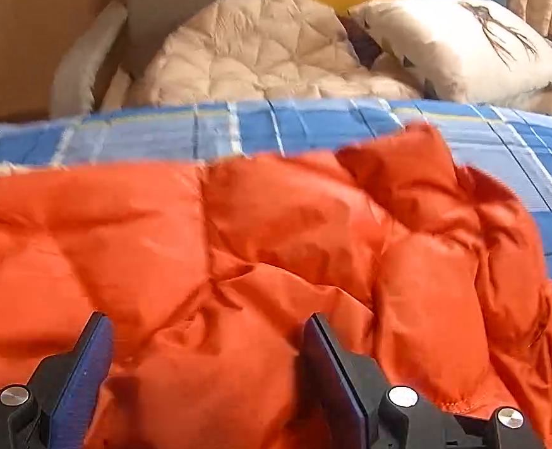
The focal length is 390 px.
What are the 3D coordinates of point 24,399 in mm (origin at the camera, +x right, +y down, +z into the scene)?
(-50, 36, 62)

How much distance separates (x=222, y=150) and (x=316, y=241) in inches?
8.65

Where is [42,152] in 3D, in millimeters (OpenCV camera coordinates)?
(-236, -76, 343)

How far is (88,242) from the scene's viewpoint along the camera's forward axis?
15.1 cm

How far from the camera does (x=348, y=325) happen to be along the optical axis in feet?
0.416

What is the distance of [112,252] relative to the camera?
14.8 cm

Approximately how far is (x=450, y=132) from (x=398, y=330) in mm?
340

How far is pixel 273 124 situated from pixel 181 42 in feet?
1.450

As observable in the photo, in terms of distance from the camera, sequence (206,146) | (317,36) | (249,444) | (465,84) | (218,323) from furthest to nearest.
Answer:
1. (317,36)
2. (465,84)
3. (206,146)
4. (218,323)
5. (249,444)

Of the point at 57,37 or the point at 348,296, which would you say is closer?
the point at 348,296

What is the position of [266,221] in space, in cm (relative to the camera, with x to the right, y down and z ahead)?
(-0.4, -0.1, 16.3)

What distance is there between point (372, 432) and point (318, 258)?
85mm

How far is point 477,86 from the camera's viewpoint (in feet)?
2.016

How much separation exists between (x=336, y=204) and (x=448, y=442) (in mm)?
111

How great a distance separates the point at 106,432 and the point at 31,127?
40.3 centimetres

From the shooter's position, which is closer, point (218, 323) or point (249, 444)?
point (249, 444)

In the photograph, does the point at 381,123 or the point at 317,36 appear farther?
the point at 317,36

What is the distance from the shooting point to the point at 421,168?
6.88 inches

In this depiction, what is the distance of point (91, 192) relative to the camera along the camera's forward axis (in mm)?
166

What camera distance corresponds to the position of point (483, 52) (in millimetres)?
638

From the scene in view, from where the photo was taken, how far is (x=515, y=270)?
0.458ft

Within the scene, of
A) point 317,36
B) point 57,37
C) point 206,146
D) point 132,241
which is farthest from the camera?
point 57,37

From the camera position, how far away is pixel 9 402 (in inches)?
2.34
